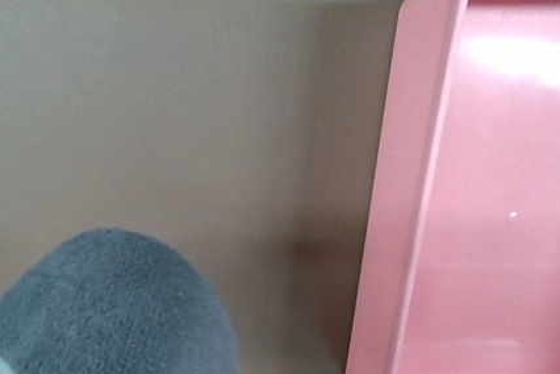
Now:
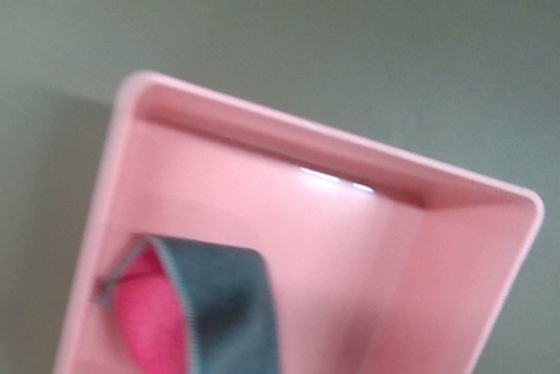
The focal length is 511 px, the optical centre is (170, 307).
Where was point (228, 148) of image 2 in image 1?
[493, 10]
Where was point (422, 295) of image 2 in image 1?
out of view
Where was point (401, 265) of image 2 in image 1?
out of view
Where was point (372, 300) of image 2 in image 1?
out of view
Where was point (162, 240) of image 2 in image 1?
hidden
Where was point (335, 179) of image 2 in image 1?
out of view
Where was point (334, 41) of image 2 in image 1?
out of view
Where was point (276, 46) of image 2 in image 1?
out of view
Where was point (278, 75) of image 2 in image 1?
out of view
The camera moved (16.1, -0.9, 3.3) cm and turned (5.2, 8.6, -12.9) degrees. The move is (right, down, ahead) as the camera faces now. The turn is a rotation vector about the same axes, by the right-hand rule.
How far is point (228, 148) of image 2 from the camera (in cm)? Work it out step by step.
In image 1: (493, 10)
Lens distortion: small
Corrected for the turn = (493, 10) rotated by (-5.2, -8.6, 12.9) degrees = (430, 151)
Parallax in x = 430 − 228 = 202 px
Pixels from centre = 430 − 170 = 260 px
Depth = (focal length × move right − pixels from centre × move ahead) / parallax = (511 × 16.1 − 260 × 3.3) / 202 = (8227.1 − 858) / 202 = 7369.1 / 202 = 36.5 cm
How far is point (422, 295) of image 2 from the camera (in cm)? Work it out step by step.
In image 1: out of view, so can't triangulate
Estimated depth ≈ 36.6 cm
